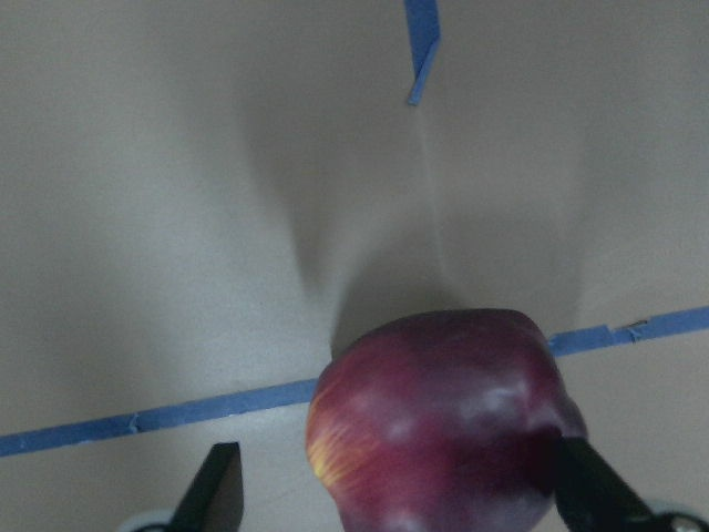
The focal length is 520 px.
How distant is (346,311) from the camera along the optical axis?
0.194m

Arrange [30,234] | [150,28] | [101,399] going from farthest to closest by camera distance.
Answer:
[101,399] > [30,234] > [150,28]

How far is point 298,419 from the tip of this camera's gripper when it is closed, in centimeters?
6.1

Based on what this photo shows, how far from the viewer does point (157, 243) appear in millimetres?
185

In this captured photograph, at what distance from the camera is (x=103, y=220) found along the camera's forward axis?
0.181 metres

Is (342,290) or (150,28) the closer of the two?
(150,28)

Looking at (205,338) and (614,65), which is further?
(205,338)

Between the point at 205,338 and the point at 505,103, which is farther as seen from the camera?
the point at 205,338

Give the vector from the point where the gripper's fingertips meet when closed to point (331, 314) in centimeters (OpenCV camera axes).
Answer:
(-2.1, -3.9, 3.4)

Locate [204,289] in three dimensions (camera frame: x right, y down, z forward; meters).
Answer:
(-0.056, 0.009, 0.191)

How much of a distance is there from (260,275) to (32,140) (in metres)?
0.088

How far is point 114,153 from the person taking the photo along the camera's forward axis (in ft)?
0.571

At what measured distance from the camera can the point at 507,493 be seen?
135mm

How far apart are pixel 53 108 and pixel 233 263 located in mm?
77

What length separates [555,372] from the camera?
0.151 metres

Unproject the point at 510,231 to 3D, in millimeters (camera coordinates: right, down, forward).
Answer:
(55, -13, 184)

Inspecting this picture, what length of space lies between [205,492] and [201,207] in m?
0.098

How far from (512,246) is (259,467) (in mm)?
137

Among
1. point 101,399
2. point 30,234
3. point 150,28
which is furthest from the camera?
point 101,399

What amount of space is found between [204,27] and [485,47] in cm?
8.9

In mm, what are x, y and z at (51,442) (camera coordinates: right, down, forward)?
(-126, 73, 212)

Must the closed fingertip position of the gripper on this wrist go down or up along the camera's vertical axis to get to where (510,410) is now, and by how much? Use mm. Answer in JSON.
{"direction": "up", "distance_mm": 19}

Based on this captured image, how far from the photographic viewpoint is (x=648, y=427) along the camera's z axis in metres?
0.213

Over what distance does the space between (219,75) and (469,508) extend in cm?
14.8

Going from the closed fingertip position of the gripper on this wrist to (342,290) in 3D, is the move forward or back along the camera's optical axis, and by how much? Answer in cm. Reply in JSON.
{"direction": "forward", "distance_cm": 3.1}

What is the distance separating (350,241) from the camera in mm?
185

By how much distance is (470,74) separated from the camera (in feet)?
0.548
